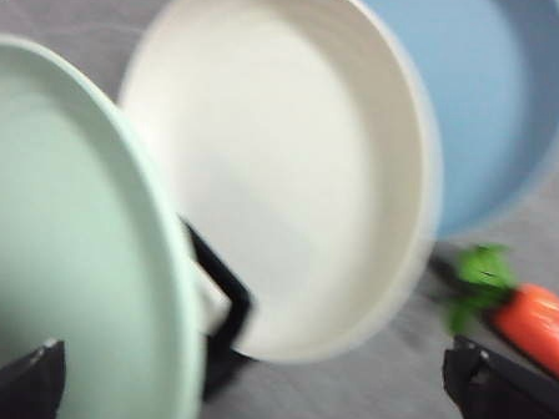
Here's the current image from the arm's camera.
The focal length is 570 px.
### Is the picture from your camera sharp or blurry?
blurry

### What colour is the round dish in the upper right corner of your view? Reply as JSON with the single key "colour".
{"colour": "blue"}

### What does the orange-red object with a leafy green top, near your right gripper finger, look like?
a carrot, probably a toy

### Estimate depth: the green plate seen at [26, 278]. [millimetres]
Roughly 246mm

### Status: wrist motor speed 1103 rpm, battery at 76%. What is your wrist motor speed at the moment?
My wrist motor speed is 1103 rpm.

